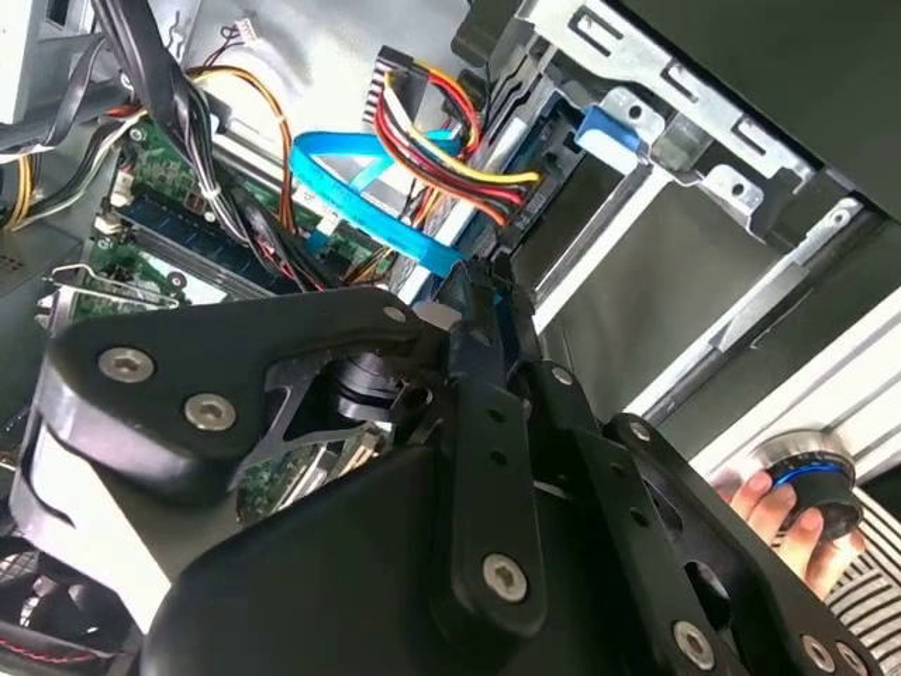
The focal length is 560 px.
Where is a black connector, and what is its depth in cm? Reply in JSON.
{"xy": [411, 78], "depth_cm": 15.9}
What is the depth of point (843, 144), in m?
0.13
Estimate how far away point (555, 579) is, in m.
0.07
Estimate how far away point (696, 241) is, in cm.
22.9
